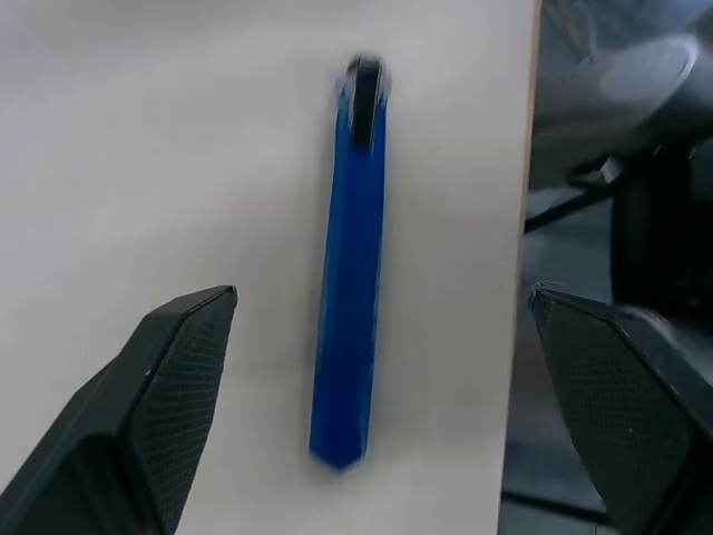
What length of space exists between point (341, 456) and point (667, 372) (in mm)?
70

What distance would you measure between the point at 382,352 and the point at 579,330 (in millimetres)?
52

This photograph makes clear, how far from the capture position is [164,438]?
6.5 cm

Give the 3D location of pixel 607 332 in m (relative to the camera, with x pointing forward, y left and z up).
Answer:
(0.074, -0.043, -0.011)

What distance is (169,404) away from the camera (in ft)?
0.219

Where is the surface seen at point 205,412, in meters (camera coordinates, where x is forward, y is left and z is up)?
(0.083, 0.029, -0.027)

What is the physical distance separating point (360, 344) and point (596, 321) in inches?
2.25

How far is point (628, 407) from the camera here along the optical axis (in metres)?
0.069

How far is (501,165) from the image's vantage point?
0.442 feet

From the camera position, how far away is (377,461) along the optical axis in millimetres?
109

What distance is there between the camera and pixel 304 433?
111 millimetres

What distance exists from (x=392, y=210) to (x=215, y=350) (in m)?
0.066

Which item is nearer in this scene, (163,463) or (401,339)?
(163,463)

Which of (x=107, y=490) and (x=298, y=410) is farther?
(x=298, y=410)

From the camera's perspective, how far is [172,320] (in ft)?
0.238

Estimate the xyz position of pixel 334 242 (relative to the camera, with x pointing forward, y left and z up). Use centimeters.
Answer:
(12.4, 0.6, 0.8)

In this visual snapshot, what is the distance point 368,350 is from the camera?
4.52 inches

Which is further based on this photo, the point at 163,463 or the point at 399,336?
the point at 399,336

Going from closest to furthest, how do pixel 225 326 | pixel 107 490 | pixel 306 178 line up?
pixel 107 490 < pixel 225 326 < pixel 306 178

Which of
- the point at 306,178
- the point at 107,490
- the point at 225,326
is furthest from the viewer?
the point at 306,178

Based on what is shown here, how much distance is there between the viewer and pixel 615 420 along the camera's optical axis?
71mm

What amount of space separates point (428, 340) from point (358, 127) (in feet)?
0.215
